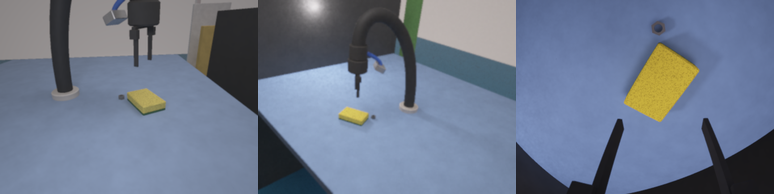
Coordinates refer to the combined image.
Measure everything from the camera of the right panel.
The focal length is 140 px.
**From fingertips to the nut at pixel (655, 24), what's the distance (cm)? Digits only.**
14.2

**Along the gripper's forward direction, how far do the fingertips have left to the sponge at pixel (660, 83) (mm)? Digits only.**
97

